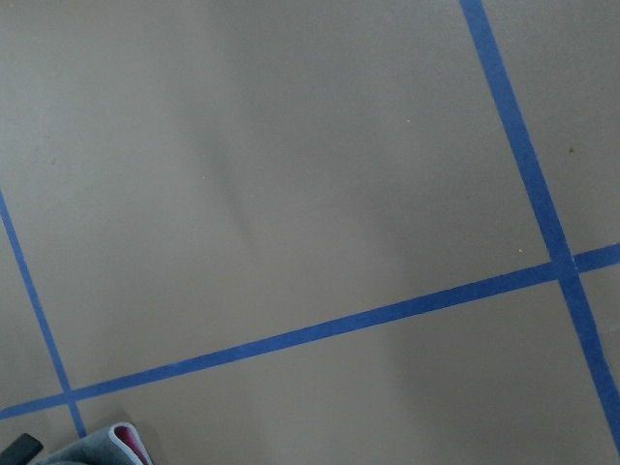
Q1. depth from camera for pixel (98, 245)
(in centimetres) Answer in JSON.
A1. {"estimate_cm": 35.6}

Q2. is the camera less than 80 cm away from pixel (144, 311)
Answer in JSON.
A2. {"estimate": true}

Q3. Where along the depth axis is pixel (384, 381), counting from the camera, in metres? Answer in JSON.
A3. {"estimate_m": 0.282}

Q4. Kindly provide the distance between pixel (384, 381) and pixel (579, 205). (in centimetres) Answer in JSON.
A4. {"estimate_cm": 15.2}

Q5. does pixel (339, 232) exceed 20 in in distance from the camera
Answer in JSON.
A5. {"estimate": false}

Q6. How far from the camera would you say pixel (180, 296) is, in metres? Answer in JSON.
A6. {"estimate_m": 0.332}

